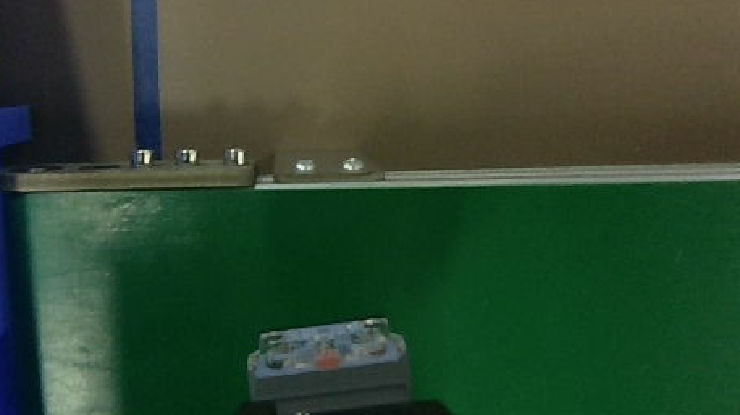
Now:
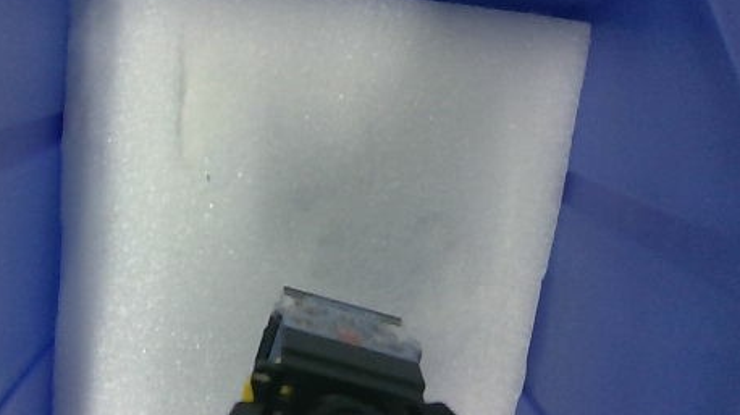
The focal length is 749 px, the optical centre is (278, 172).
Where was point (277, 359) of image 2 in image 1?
moved
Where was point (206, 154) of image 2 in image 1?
out of view
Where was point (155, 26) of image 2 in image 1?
out of view
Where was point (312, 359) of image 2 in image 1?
moved
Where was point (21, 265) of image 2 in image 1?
out of view
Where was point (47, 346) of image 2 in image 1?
out of view
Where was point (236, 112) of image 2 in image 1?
out of view
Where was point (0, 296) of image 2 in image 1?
out of view
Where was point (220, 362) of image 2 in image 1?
out of view
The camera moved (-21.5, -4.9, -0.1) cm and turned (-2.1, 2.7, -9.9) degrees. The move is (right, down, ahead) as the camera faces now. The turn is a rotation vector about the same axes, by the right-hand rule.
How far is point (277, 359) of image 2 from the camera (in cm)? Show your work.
Same point in image 1: it moved, so can't triangulate
Depth ~ 16.0 cm
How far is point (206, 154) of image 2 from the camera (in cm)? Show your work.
Same point in image 1: out of view, so can't triangulate
Depth ~ 25.5 cm
